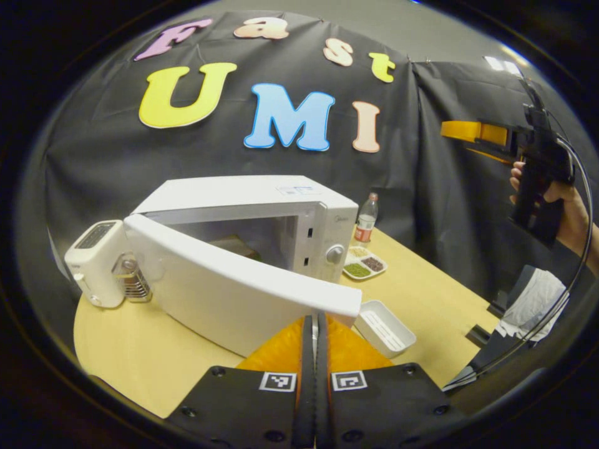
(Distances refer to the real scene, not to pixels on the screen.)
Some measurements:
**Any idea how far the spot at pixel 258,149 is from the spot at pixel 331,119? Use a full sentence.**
The actual distance between the spot at pixel 258,149 and the spot at pixel 331,119 is close to 358mm.

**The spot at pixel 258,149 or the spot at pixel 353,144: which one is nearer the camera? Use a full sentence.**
Of the spot at pixel 258,149 and the spot at pixel 353,144, the camera is closer to the spot at pixel 258,149.

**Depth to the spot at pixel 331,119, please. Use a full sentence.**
Looking through the camera, the spot at pixel 331,119 is about 747mm away.

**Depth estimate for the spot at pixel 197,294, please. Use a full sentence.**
The depth of the spot at pixel 197,294 is 191mm.

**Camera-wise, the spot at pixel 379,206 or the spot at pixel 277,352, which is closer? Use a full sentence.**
Of the spot at pixel 379,206 and the spot at pixel 277,352, the camera is closer to the spot at pixel 277,352.

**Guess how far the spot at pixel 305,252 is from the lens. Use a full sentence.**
Along the camera's viewing axis, the spot at pixel 305,252 is 442mm out.

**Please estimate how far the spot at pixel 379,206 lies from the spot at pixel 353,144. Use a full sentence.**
A straight line from the spot at pixel 379,206 to the spot at pixel 353,144 would be 383mm long.

